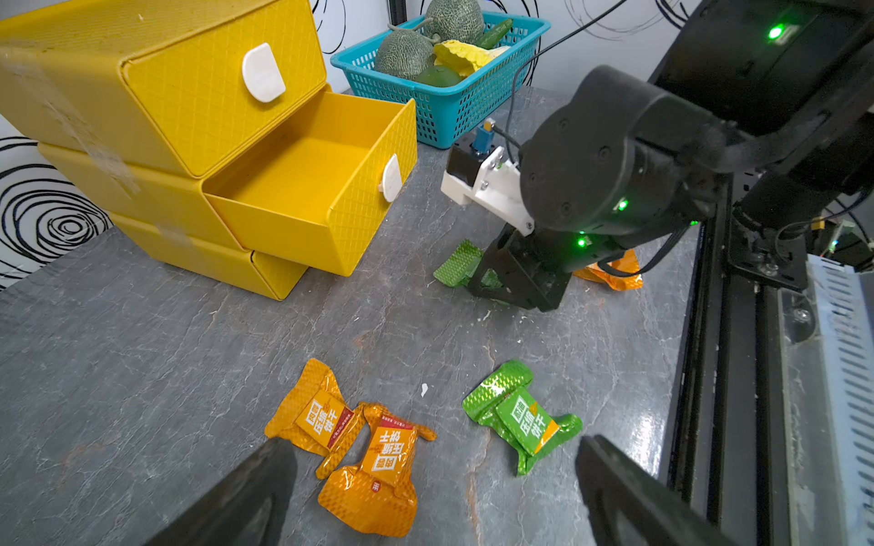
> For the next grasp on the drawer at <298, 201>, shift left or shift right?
left
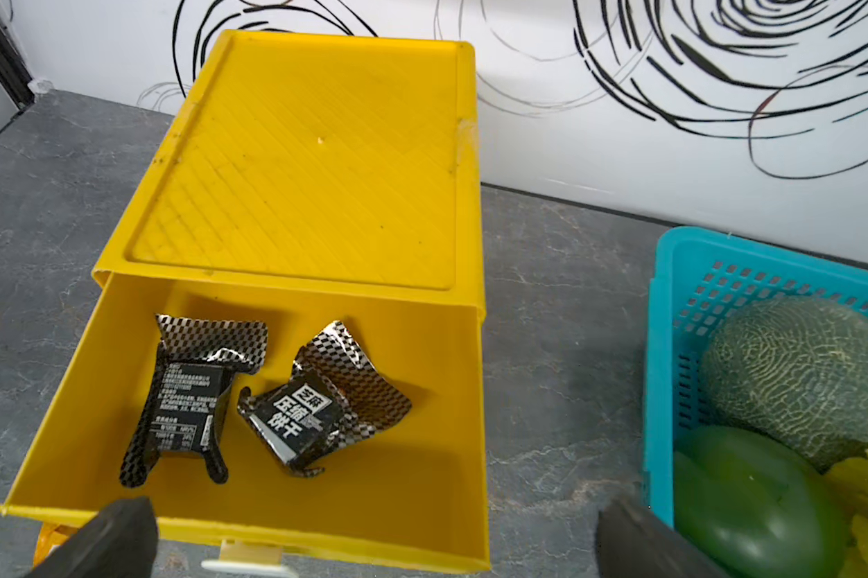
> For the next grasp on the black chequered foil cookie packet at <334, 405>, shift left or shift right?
left
